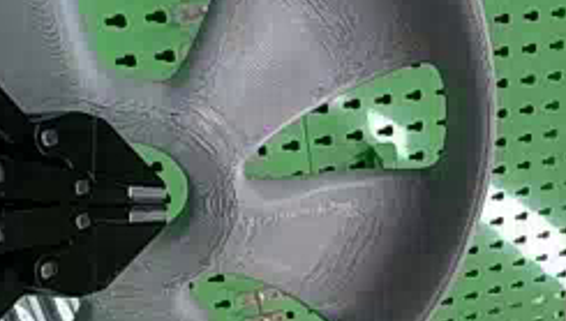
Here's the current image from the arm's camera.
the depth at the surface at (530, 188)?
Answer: 832 millimeters
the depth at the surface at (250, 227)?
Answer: 218 millimeters
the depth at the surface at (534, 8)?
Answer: 739 millimeters
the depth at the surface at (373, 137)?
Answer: 773 millimeters
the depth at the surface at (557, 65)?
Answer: 770 millimeters
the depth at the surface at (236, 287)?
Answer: 824 millimeters
